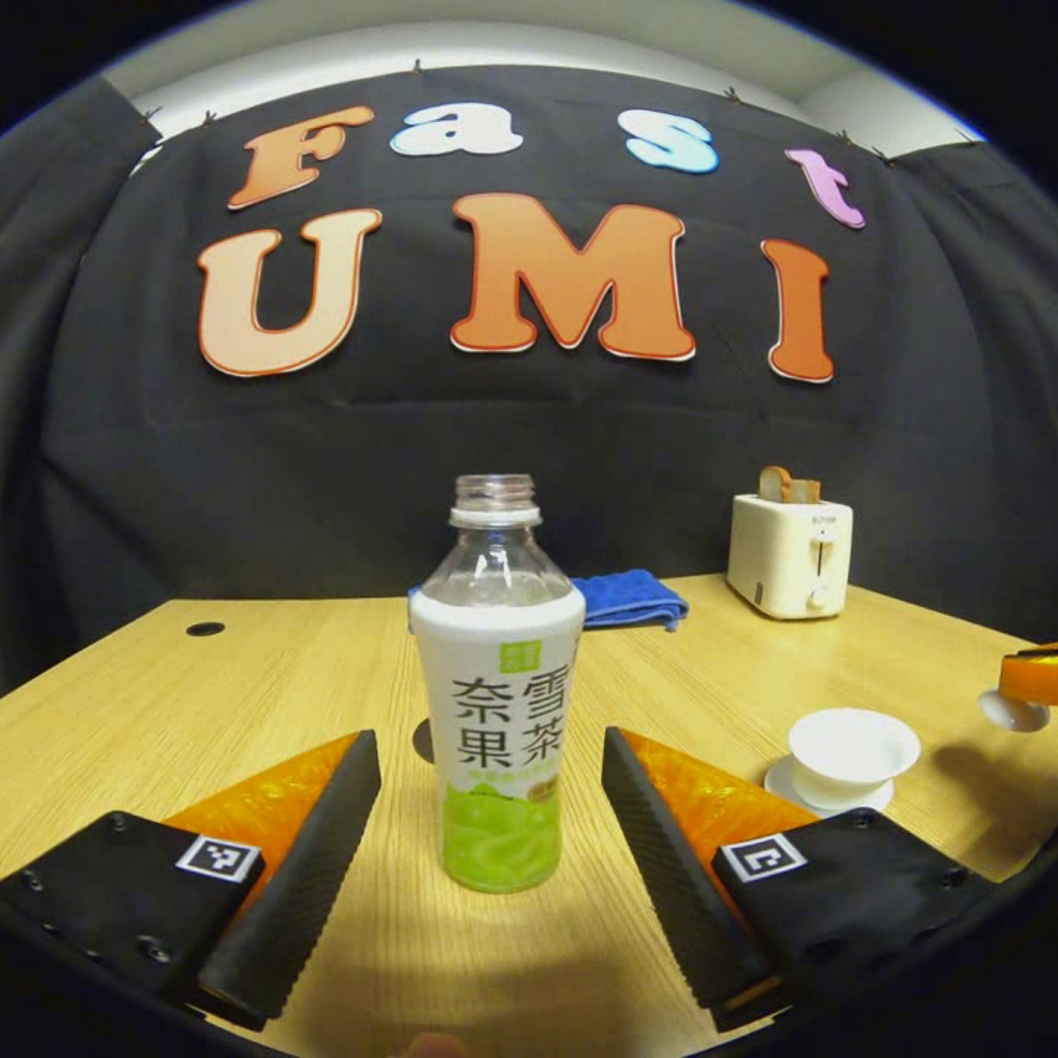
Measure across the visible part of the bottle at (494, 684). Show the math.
True span ~ 4.7 cm
Edges: (426, 684), (569, 684)
Span in pixels = 569 - 426 = 143 px
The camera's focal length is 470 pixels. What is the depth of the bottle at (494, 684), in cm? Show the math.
Depth = focal length * true span / span in pixels = 470 * 4.7 / 143 = 15.4 cm
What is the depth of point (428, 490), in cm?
65.9
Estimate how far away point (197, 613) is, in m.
0.58
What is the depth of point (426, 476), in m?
0.66
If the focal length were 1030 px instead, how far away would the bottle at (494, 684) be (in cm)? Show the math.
Depth = focal length * true span / span in pixels = 1030 * 4.7 / 143 = 33.9 cm
